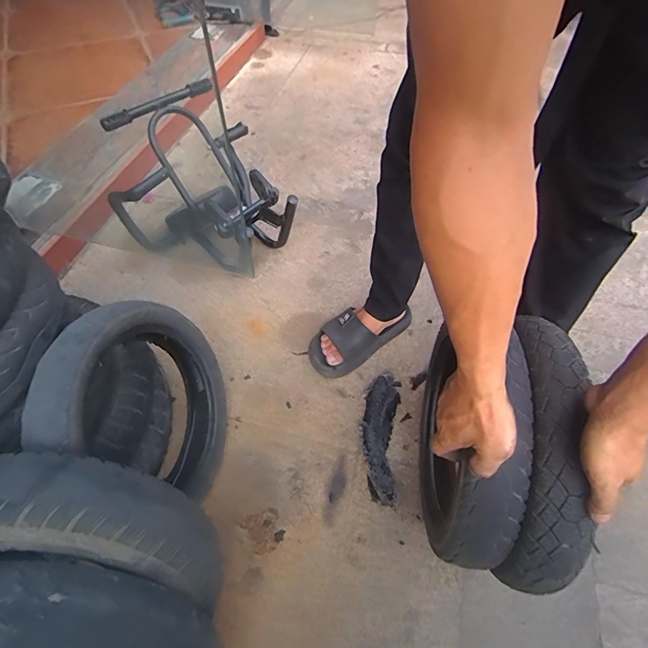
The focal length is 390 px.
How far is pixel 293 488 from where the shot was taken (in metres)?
0.699

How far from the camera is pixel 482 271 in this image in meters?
0.285

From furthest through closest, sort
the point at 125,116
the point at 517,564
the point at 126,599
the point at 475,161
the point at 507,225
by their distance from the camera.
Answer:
the point at 125,116 → the point at 517,564 → the point at 126,599 → the point at 507,225 → the point at 475,161

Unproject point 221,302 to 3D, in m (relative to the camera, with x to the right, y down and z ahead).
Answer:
(-0.244, -0.051, 0.926)

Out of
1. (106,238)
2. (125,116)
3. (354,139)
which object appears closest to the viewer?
(125,116)

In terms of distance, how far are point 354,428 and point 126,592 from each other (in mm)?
461

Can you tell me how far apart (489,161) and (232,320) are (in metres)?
0.733

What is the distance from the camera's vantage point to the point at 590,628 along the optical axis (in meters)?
0.581

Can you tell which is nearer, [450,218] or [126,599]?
[450,218]

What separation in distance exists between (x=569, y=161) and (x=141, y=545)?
2.203 feet

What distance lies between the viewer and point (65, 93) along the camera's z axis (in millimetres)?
1280

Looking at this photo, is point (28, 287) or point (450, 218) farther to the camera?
point (28, 287)

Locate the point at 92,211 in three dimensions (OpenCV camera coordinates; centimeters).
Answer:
(-59.8, -29.0, 100.4)

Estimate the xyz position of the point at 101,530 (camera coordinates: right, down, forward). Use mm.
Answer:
(-210, 195, 366)

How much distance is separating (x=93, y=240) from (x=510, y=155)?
3.446 feet

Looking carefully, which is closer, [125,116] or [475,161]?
[475,161]

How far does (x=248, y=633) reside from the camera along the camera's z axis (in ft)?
1.895

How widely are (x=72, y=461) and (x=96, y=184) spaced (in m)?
0.885

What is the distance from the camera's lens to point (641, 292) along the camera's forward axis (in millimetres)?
905

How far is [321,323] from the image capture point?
0.892 m

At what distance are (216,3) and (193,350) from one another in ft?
5.208

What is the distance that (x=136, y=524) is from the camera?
388mm

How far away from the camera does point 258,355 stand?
2.789ft
